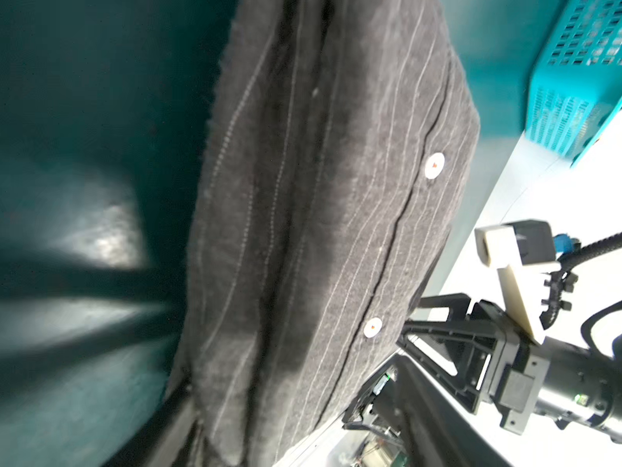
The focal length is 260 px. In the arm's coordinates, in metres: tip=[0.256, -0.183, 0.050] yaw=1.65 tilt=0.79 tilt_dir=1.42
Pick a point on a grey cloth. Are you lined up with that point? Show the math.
Grey cloth: pixel (297, 183)
Going straight down, the gripper lands at: (235, 303)
Error right in the image ≈ 0.012 m
Error up in the image ≈ 0.063 m
Image right, in the arm's axes = (cos(yaw), sin(yaw)) = (cos(1.65), sin(1.65)) = (-0.079, 0.997)
Image up, in the arm's axes = (-sin(yaw), cos(yaw)) = (-0.997, -0.079)
Move = error right · image right + error up · image up = 0.012 · (-0.079, 0.997) + 0.063 · (-0.997, -0.079) = (-0.064, 0.007) m
Goal = tip + move = (0.256, -0.183) + (-0.064, 0.007) = (0.192, -0.176) m
Length of the move = √((-0.064)² + 0.007²) = 0.064 m
Lined up (within 0.02 m)? 0.064 ≥ 0.02, so no
